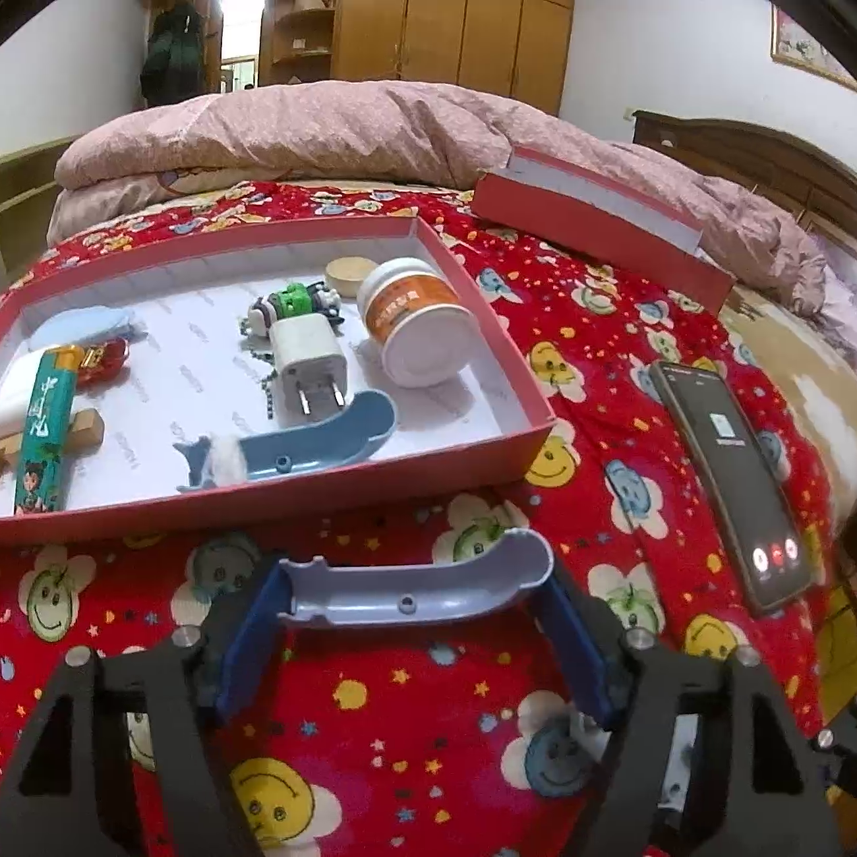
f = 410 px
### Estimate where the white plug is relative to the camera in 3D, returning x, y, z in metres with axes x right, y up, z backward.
(-0.035, 0.032, -0.137)

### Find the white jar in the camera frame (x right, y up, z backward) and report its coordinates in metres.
(0.004, 0.046, -0.141)

